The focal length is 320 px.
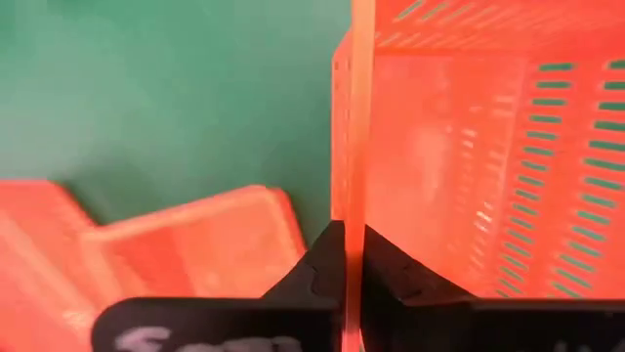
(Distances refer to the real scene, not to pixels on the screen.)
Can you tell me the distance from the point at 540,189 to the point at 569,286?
55 millimetres

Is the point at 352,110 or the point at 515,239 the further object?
the point at 515,239

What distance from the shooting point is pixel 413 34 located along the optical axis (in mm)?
146

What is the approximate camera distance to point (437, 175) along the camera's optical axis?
19.5 centimetres

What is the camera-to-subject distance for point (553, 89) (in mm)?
170

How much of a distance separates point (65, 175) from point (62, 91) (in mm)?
61

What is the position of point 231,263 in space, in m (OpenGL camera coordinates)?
(-0.058, -0.061, -0.225)

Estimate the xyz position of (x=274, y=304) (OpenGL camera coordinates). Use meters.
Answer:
(-0.004, -0.014, -0.035)

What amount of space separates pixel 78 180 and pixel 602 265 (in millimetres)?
333

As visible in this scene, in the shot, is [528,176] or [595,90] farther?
[528,176]

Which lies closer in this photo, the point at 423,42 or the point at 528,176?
the point at 423,42

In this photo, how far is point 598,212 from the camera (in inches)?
6.32

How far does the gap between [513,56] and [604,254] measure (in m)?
0.114

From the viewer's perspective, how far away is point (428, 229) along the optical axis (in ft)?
0.668

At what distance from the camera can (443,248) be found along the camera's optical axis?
0.207 metres

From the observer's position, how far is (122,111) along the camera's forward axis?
218 millimetres

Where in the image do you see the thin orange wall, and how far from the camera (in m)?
(354,147), 0.070 m

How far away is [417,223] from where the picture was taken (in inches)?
7.97
